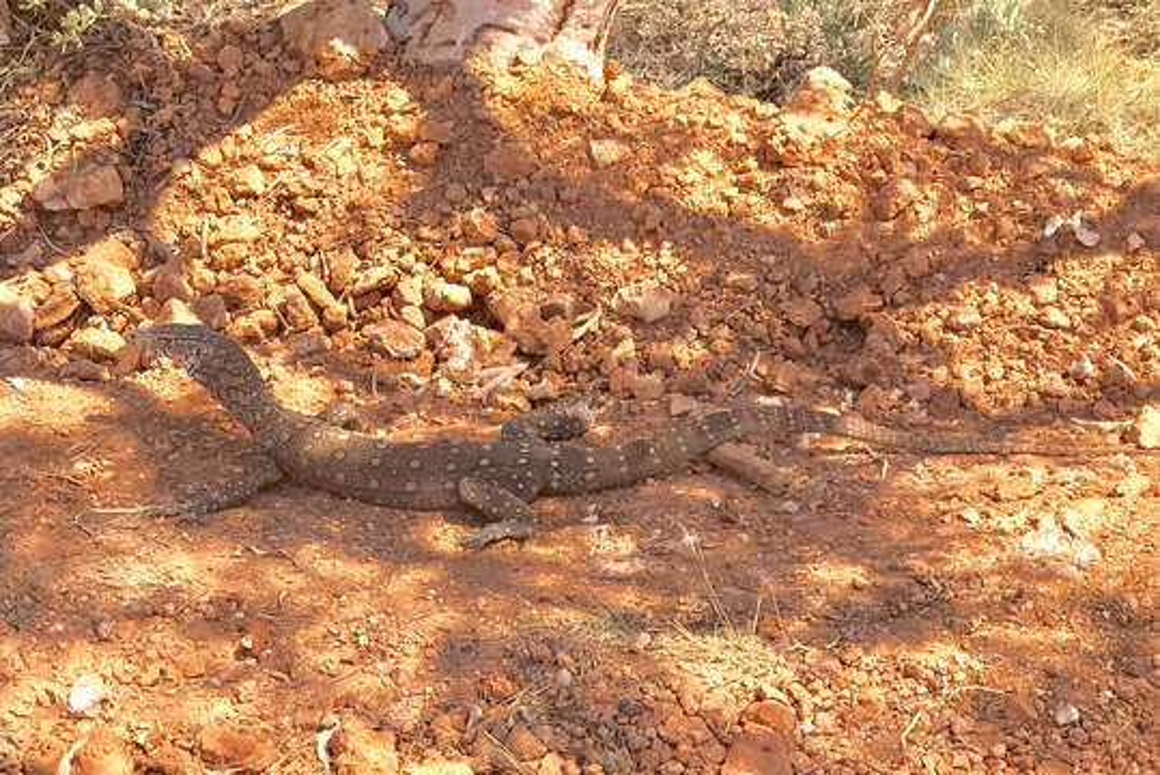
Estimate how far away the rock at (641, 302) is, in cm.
595.3
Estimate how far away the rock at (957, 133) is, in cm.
634.4
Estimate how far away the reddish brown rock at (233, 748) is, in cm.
325.6
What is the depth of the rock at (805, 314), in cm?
593.4
